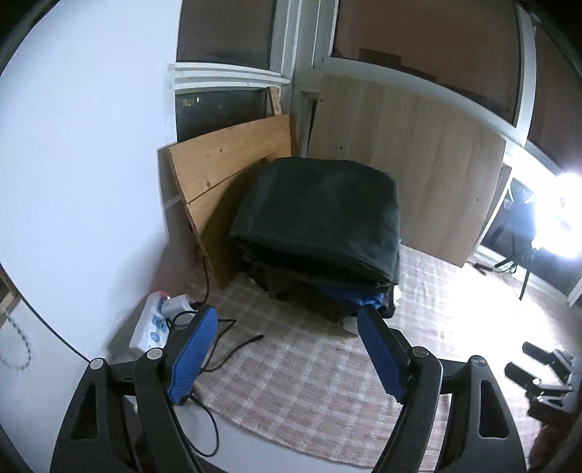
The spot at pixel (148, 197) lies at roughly 281 millimetres from the camera.
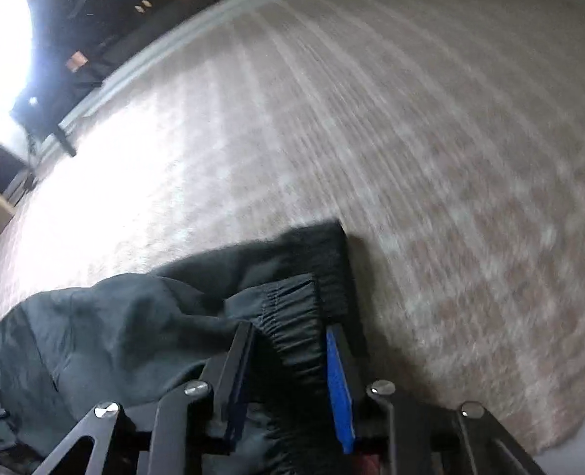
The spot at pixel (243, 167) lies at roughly 251 millimetres from the camera.
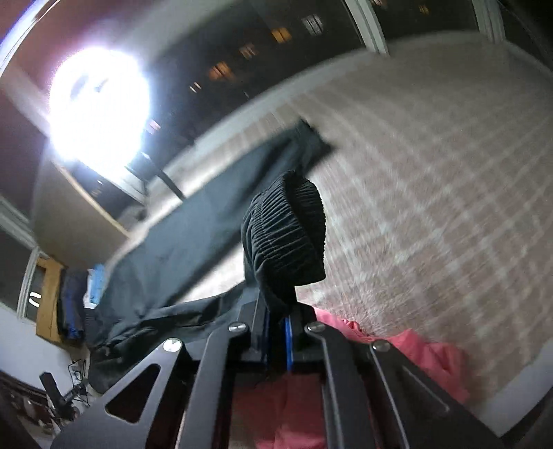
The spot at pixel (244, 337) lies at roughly 74 millimetres from the camera.
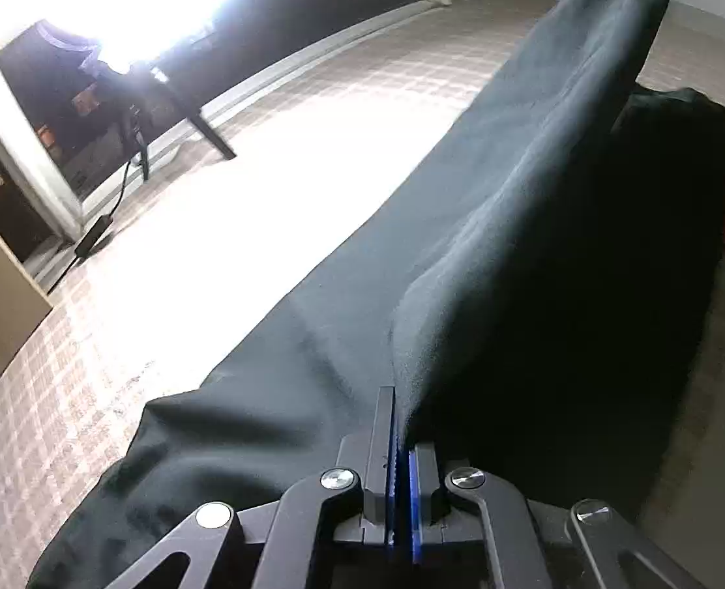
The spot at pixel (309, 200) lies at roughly 382 millimetres from the camera.
